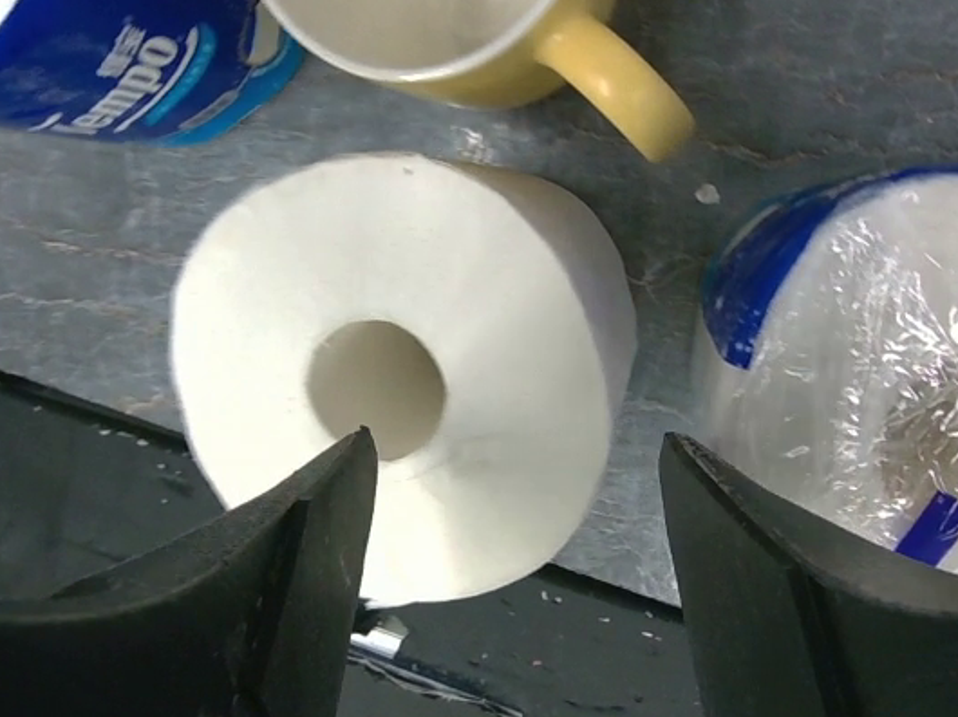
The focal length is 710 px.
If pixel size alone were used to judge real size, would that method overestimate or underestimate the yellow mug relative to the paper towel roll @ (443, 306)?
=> underestimate
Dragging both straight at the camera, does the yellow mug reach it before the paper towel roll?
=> no
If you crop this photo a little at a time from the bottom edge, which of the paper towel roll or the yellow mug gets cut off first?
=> the paper towel roll
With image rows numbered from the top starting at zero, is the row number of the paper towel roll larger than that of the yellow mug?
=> yes
